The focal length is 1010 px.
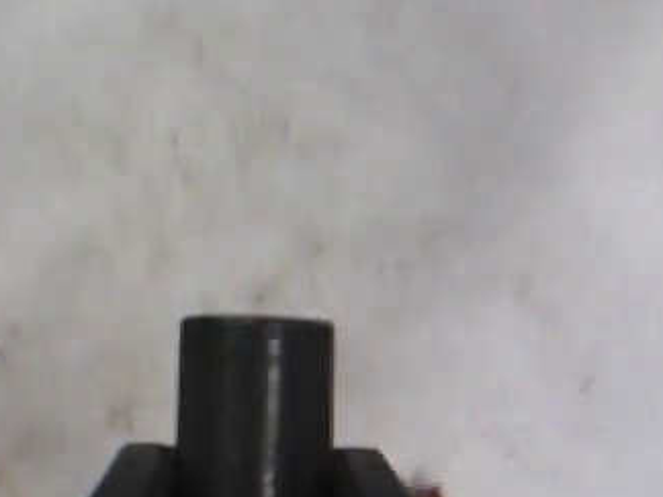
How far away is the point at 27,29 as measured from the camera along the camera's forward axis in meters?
0.238

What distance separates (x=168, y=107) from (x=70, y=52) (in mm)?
28

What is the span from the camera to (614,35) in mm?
324

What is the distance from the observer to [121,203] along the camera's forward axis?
241mm

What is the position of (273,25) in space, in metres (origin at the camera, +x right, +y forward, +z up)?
(-0.016, 0.270, 0.060)

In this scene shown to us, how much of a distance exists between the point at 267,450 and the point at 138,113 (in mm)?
159

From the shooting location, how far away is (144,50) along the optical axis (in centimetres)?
25.1

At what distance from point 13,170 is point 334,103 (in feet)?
0.293

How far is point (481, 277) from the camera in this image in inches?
11.17

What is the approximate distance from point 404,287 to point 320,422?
0.545ft

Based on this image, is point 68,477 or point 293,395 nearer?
point 293,395

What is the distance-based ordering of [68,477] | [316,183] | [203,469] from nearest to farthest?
[203,469] < [68,477] < [316,183]

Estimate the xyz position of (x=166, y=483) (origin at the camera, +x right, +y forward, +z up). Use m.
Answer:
(-0.017, 0.104, -0.024)

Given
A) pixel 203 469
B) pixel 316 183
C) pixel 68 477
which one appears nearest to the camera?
pixel 203 469

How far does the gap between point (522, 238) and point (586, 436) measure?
57mm

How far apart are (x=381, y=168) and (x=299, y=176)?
2.5 cm

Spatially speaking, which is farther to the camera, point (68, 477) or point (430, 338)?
point (430, 338)

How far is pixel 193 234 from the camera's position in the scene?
0.812 ft

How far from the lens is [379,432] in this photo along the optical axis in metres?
0.260

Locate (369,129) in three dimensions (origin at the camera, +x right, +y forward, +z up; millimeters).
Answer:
(10, 277, 32)

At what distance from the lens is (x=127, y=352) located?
9.20 inches

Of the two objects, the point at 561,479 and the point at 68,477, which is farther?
the point at 561,479

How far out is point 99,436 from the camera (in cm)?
22.7
